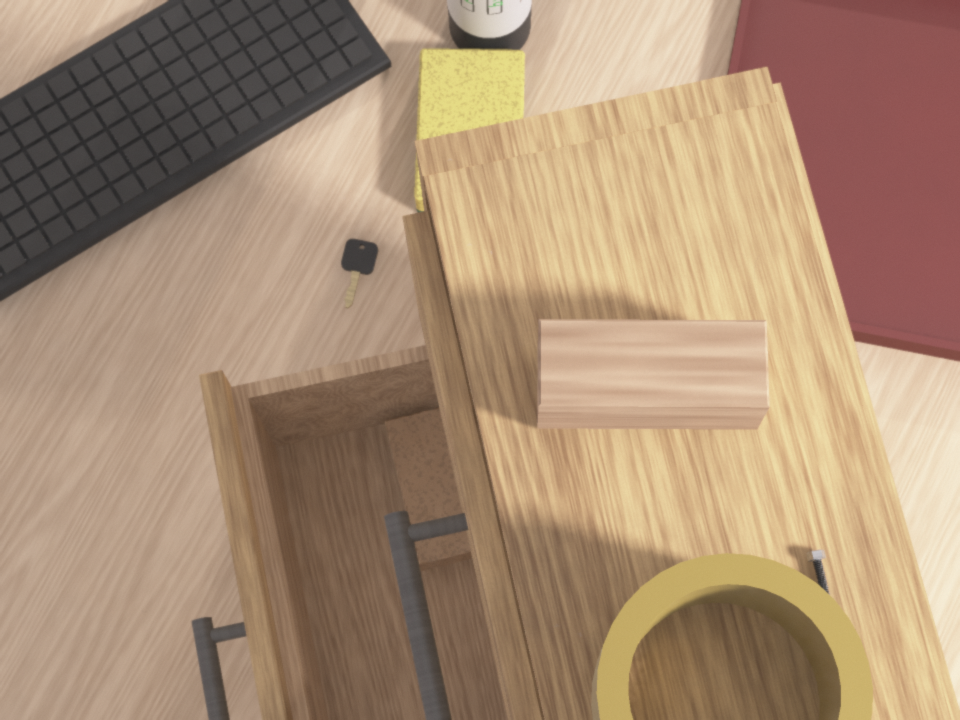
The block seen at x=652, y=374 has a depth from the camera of 0.70 m.
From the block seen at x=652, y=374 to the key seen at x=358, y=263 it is 0.61 m.
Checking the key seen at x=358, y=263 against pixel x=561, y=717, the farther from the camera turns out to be the key seen at x=358, y=263.
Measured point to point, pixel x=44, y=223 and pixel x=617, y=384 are 0.70 m apart.
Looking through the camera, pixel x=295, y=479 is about 1.06 m away.
